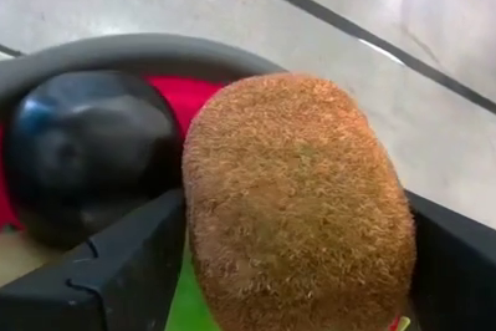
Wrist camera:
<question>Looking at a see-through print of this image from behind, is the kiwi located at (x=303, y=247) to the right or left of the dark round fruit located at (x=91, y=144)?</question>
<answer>Left</answer>
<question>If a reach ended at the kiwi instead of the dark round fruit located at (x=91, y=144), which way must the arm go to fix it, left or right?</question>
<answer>Left</answer>
